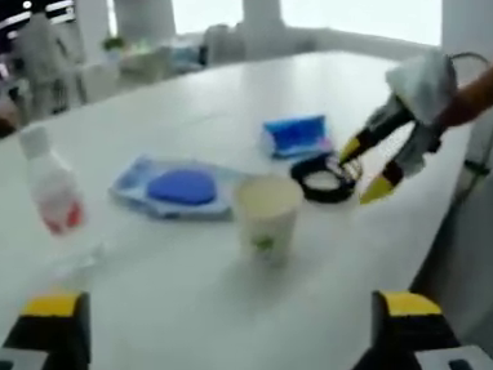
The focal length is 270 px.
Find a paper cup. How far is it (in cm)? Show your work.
Location: (269, 200)
Edge pixels: (251, 257), (274, 175)
Size in pixels = √((274 - 251)² + (257 - 175)²) = 85 px
Actual size ≈ 8.9 cm
Distance from the camera = focal length × actual size / size in pixels = 270 × 8.9 / 85 = 28.3 cm
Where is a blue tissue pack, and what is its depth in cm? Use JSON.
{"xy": [294, 137], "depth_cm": 50.8}
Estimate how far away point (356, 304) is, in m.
0.227
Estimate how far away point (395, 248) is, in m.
0.278
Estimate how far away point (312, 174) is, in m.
0.428
